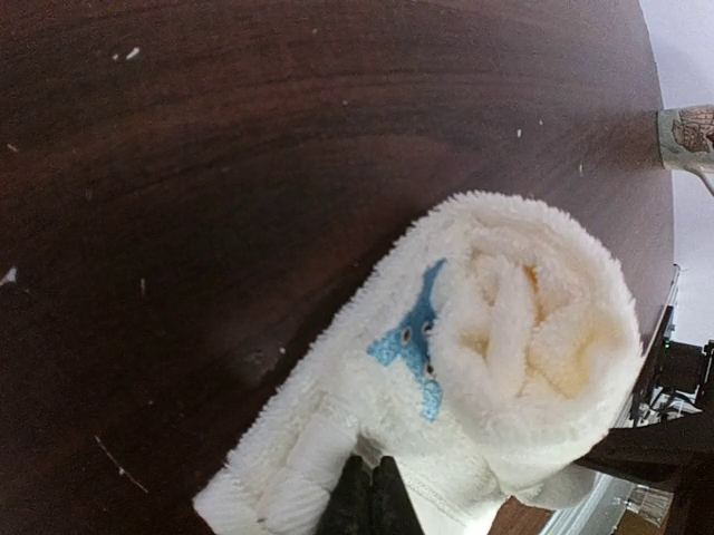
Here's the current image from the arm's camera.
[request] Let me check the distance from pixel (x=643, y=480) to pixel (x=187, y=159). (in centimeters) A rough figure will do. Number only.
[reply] 19
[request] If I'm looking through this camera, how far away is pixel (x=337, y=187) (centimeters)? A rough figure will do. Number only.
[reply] 9
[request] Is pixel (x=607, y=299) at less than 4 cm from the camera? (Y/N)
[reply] N
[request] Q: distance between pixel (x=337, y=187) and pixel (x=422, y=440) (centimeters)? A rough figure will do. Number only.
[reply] 7
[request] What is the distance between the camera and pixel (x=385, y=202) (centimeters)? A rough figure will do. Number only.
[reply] 10
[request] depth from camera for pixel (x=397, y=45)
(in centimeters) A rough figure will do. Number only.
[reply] 9
